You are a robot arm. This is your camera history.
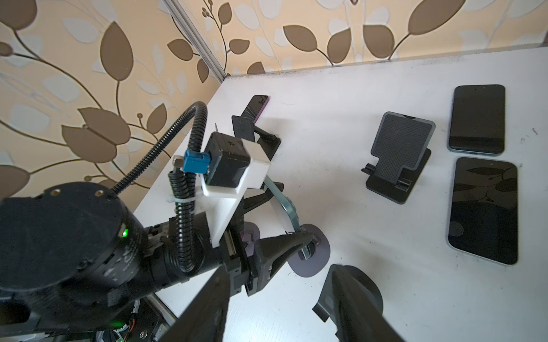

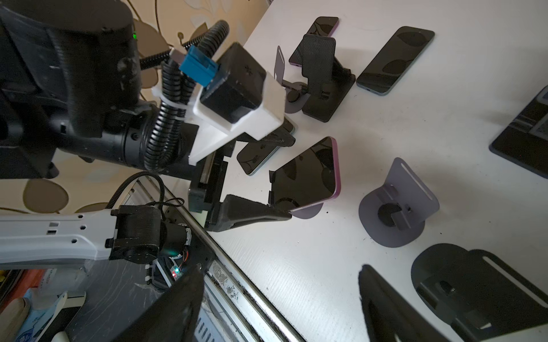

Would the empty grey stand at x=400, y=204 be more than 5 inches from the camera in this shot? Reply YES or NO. YES
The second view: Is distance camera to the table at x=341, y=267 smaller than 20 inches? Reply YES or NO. YES
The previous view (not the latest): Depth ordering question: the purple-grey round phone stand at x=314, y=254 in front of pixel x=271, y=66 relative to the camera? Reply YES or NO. YES
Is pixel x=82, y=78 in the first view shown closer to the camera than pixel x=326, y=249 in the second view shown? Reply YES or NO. NO
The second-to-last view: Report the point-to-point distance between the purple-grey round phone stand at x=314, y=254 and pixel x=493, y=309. ~9.0 inches
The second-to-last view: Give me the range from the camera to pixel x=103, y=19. ~21.3 inches
